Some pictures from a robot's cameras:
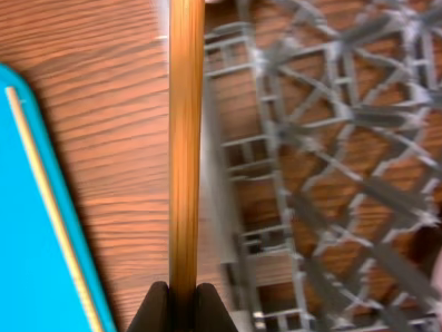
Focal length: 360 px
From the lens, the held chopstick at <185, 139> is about 8 cm away.
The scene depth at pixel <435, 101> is 26 cm.
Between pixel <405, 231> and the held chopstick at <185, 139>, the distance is 26 cm.
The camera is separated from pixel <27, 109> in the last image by 28 cm.
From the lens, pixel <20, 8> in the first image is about 27 cm away.
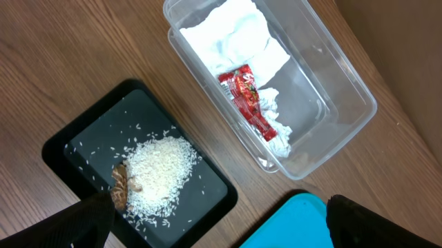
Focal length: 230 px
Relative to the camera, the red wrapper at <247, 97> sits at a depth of 38 cm.
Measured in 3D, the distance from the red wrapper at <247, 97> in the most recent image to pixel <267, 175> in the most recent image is 15 cm.
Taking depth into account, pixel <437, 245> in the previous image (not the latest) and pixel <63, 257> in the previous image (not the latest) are 30 cm apart.
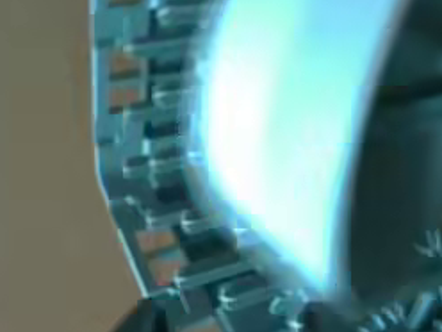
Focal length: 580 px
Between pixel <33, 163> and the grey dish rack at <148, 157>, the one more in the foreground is the grey dish rack at <148, 157>.
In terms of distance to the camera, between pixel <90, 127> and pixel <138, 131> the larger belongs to pixel <90, 127>.
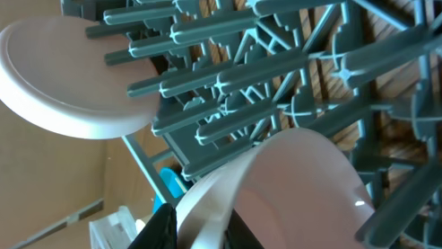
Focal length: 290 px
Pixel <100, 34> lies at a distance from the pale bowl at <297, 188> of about 30 cm.
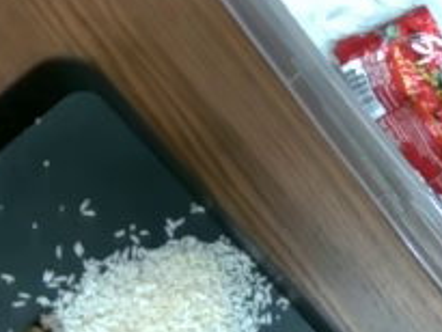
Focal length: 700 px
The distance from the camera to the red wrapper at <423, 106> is 36 cm.
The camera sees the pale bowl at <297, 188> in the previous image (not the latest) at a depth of 15 cm.
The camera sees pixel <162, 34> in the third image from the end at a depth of 42 cm.
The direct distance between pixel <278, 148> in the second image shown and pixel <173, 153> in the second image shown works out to 18 cm.
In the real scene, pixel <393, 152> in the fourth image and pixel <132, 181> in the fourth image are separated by 58 cm, point to point.
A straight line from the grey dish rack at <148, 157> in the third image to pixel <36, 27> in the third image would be 14 cm long.
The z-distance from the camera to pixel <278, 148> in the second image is 39 cm.
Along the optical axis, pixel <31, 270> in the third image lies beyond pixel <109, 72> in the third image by 25 cm.
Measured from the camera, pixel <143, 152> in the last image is 41 cm away.
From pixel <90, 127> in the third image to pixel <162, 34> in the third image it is 19 cm.
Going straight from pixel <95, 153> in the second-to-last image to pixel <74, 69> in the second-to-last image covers 58 cm.
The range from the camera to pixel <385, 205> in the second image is 46 cm.
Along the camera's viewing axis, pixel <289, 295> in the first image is 30 cm out.
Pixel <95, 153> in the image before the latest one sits 81 cm from the camera.
